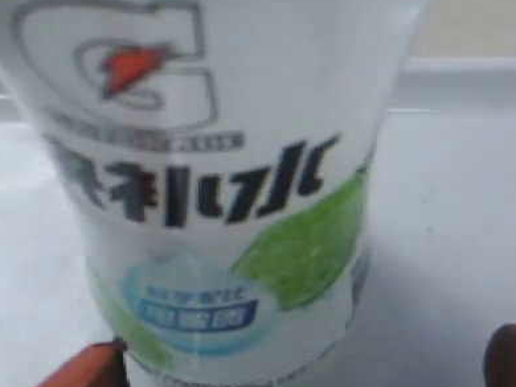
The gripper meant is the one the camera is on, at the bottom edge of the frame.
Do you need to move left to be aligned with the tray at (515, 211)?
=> Nope
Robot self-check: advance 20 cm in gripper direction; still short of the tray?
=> Nope
